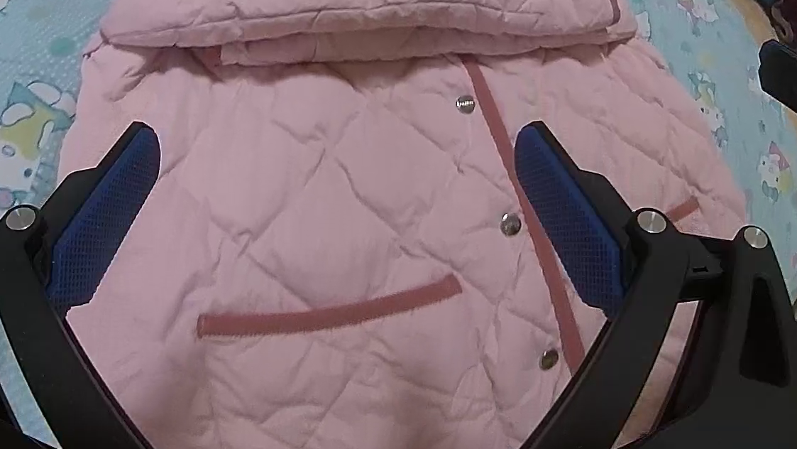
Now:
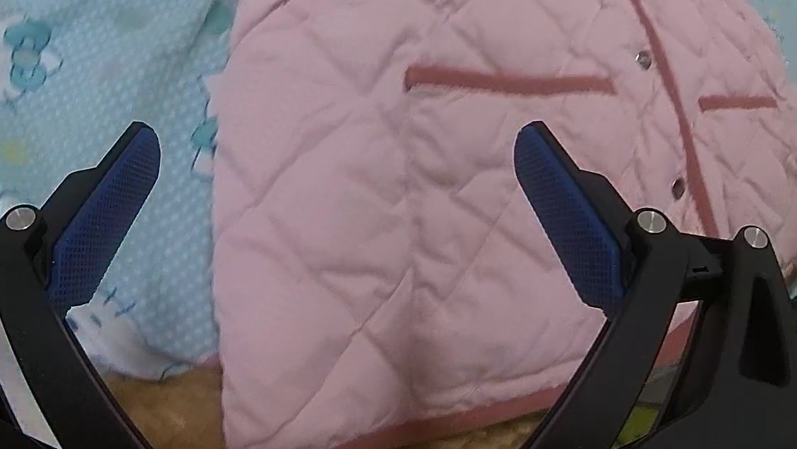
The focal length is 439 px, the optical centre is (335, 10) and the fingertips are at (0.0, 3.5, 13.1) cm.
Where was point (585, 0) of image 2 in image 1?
[434, 170]
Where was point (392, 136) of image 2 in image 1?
[189, 381]
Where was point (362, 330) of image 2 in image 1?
out of view
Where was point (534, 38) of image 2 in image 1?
[352, 250]
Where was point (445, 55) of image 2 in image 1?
[238, 299]
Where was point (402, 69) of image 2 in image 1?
[193, 317]
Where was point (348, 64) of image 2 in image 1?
[141, 315]
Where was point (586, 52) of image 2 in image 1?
[423, 250]
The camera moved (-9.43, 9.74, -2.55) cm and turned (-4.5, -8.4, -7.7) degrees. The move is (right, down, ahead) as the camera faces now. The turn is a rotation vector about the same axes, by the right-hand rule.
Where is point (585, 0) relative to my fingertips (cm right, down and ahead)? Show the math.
Same point in image 1: (434, 170)
Lens distortion: too large to triangulate
Estimated depth ≈ 27.6 cm
Right of the camera ≈ 17.9 cm
Down from the camera ≈ -0.7 cm
From the fingertips = (right, down, depth) - fingertips = (17.9, -0.7, 27.6) - (0.0, 3.5, 13.1) = (17.9, -4.2, 14.5) cm
If I closed now, would that point be between the fingertips? no
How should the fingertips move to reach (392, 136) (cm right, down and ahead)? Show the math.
Same point in image 1: (189, 381)
Lens distortion: too large to triangulate
Estimated depth ≈ 18.9 cm
Right of the camera ≈ 2.5 cm
Down from the camera ≈ 5.6 cm
From the fingertips = (right, down, depth) - fingertips = (2.5, 5.6, 18.9) - (0.0, 3.5, 13.1) = (2.5, 2.1, 5.8) cm
If I closed now, would that point be between the fingertips? no
